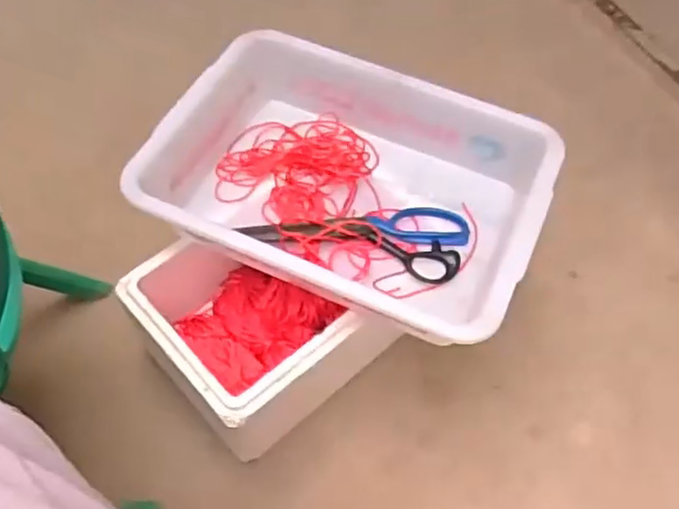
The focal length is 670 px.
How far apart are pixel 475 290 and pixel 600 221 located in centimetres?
37.9

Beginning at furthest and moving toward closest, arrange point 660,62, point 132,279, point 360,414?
point 660,62 > point 360,414 > point 132,279

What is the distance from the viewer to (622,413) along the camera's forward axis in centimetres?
83.3

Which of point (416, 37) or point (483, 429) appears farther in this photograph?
point (416, 37)

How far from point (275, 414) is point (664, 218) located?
0.647 metres

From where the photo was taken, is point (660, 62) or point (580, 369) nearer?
point (580, 369)

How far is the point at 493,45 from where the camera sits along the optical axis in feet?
3.847

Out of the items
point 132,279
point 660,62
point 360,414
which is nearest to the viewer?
point 132,279

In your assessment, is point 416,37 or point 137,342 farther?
point 416,37

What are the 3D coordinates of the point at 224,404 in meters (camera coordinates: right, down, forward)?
(-0.114, 0.149, 0.670)

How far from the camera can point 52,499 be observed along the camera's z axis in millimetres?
341

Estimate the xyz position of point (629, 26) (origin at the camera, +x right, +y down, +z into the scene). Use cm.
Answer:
(53.5, -42.0, 122.3)

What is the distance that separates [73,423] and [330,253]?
0.349 meters

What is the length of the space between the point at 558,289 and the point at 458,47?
48.3cm

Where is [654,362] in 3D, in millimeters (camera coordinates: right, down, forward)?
(413, 142, 868)

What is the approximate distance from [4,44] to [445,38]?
2.808 feet

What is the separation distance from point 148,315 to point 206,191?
16.8 cm

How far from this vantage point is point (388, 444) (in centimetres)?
80.7

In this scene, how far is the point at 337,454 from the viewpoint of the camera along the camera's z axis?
2.635 ft

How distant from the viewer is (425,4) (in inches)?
47.85

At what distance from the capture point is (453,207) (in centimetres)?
80.1

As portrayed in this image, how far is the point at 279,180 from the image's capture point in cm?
80.9

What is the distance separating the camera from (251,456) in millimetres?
794
